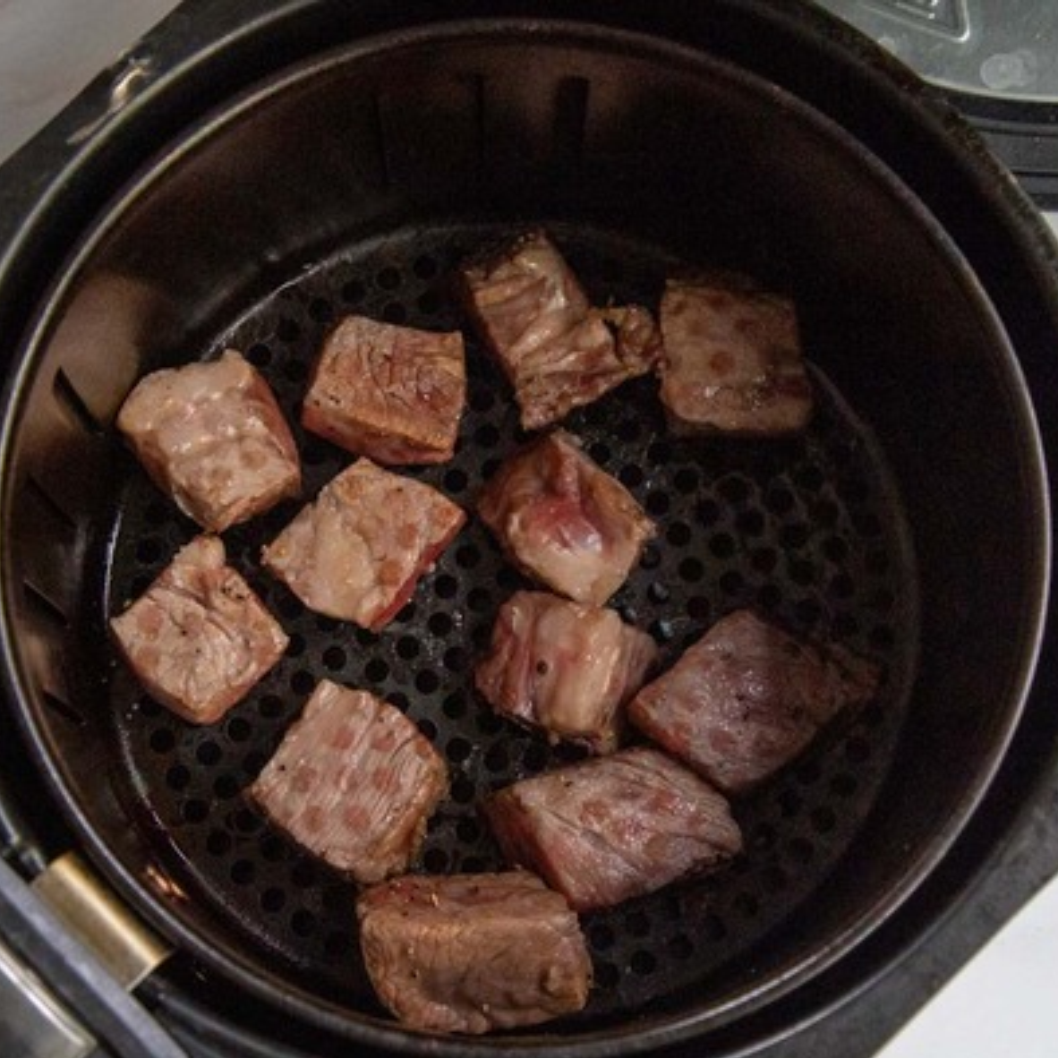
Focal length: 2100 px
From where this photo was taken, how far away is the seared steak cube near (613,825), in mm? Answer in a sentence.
It's roughly 433 millimeters from the lens.
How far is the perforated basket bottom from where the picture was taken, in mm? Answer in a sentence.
It's 455 millimeters away.
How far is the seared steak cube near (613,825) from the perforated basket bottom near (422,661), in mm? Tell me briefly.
Approximately 57 millimeters.
